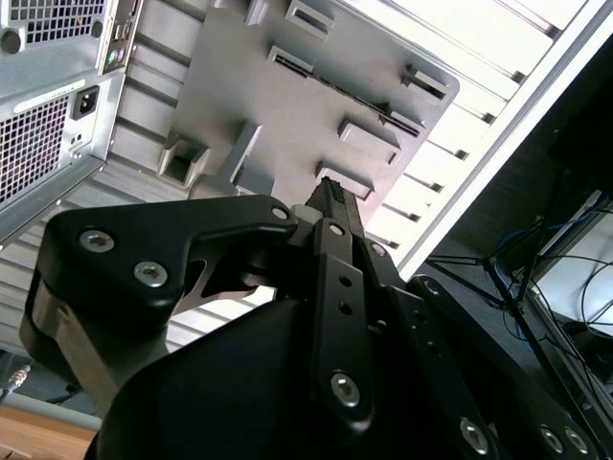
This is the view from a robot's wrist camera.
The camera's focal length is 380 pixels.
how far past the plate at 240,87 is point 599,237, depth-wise It's 34.0 in deeper.
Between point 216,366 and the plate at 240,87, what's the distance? 12.1 in
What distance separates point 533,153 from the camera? About 46.9 in.
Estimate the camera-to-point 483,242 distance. Estimated at 54.2 in.
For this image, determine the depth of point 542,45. It's roughly 12.3 in from the lens.
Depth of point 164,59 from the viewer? Roughly 13.0 in.
